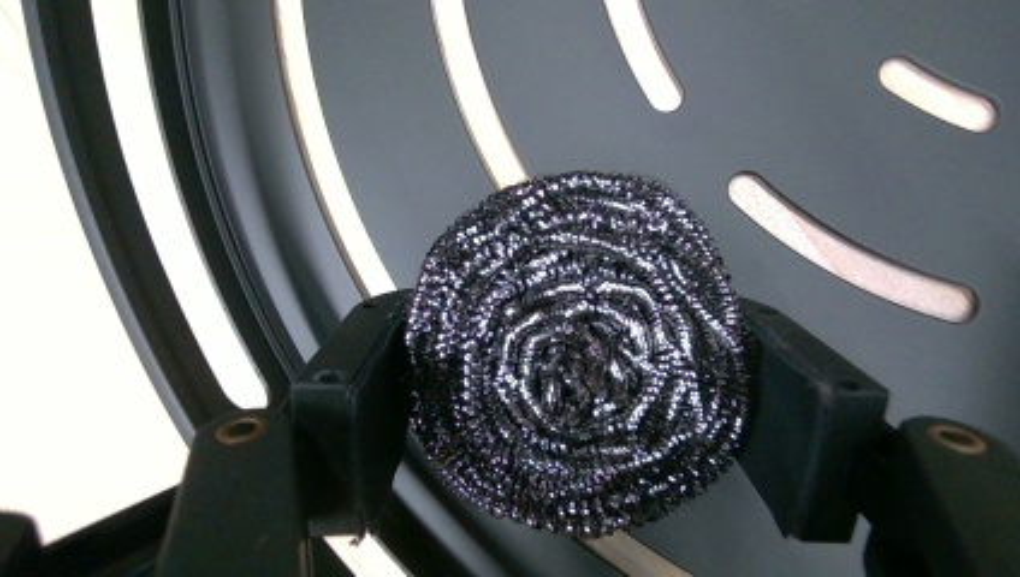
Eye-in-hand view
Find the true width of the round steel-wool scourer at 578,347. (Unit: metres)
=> Just about 0.051 metres.
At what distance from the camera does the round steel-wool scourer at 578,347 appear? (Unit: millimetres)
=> About 77 millimetres from the camera.
